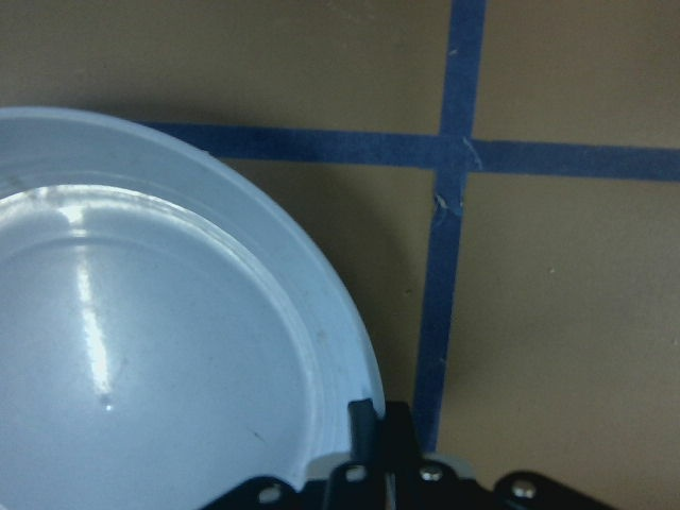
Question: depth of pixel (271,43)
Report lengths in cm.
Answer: 14.6

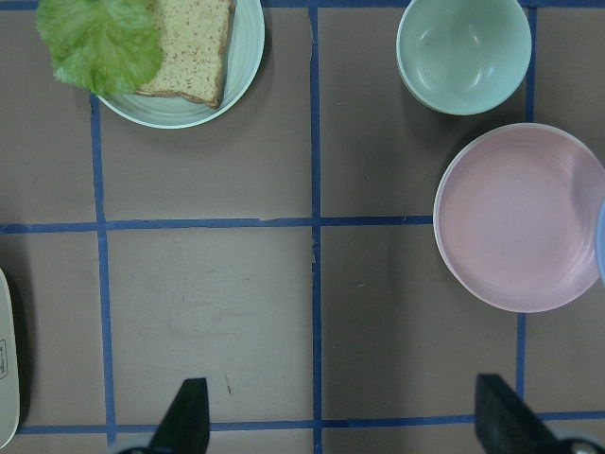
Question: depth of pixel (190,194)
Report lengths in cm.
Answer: 49.5

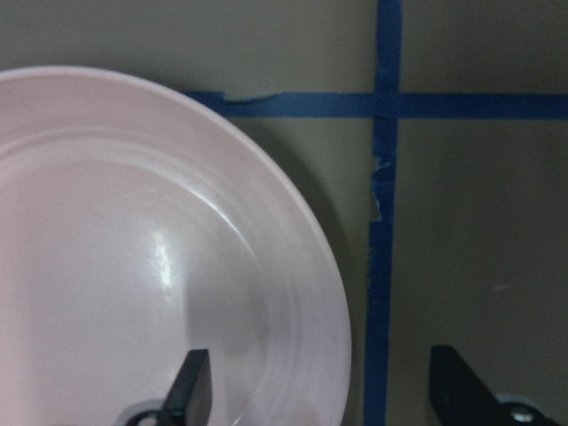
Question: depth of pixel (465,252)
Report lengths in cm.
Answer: 17.6

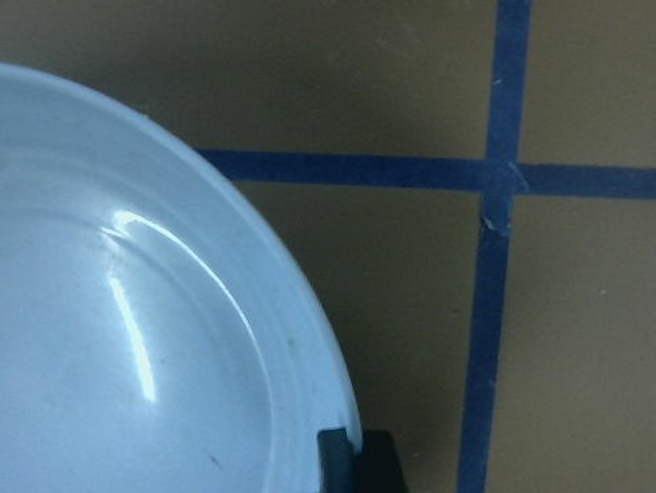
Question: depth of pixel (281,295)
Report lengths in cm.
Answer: 15.8

